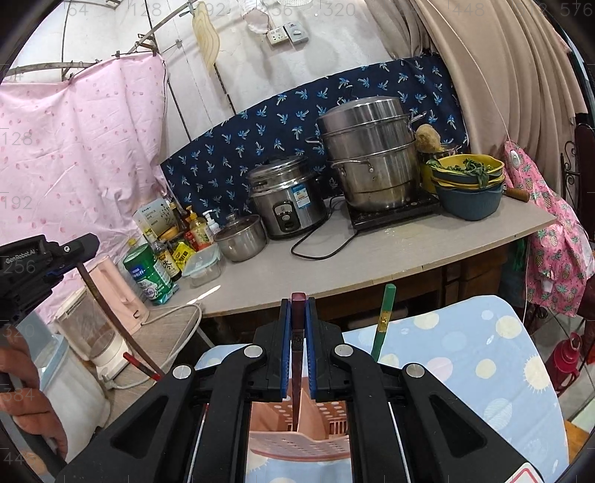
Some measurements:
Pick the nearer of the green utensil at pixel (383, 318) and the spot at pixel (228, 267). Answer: The green utensil at pixel (383, 318).
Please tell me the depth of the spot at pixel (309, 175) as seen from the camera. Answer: 75.0 centimeters.
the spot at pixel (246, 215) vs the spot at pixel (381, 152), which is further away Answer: The spot at pixel (246, 215).
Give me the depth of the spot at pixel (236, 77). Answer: 84.7 centimeters.
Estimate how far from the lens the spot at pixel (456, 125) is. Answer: 64.9 centimeters.
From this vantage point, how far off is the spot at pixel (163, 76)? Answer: 80.4 centimeters.
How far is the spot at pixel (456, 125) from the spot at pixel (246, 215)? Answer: 105.8 centimeters.
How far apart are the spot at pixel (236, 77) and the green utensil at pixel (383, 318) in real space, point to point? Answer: 116.9 centimeters.
